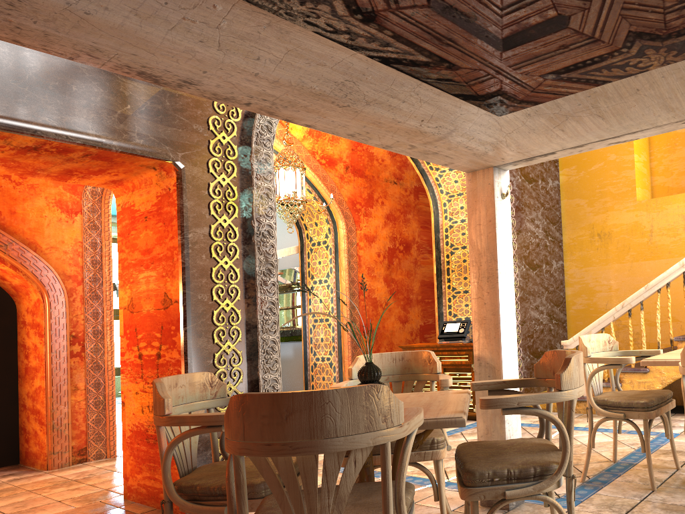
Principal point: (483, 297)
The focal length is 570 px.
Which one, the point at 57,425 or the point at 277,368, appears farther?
the point at 57,425

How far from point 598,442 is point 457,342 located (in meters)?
2.70

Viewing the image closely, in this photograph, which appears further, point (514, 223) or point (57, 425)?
point (514, 223)

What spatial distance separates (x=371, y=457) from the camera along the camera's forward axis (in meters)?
2.87

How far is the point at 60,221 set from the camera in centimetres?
648

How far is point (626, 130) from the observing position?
3.48 metres

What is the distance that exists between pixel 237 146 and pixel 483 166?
223cm

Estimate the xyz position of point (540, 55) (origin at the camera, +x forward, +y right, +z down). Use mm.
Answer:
(2604, 256, -1108)

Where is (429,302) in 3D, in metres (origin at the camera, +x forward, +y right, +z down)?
(11.64, -1.02, 0.10)

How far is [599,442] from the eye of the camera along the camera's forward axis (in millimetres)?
5978

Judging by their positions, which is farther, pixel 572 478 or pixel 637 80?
pixel 637 80

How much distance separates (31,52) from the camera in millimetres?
3665

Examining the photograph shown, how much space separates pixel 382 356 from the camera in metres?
4.10

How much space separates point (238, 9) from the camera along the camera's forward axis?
2070 mm

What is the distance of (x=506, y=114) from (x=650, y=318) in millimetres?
6132

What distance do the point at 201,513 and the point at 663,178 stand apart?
8.50m

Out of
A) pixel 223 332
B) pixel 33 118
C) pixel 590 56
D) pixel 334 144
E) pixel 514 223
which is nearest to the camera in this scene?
pixel 590 56

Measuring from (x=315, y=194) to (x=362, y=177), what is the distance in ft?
3.29

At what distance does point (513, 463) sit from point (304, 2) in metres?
2.17

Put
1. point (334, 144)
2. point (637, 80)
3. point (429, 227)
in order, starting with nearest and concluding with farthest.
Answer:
point (637, 80) < point (334, 144) < point (429, 227)

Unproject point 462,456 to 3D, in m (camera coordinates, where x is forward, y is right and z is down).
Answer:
(2.95, -0.08, 0.82)

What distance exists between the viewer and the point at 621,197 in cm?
903

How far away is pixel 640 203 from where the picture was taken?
8.86m
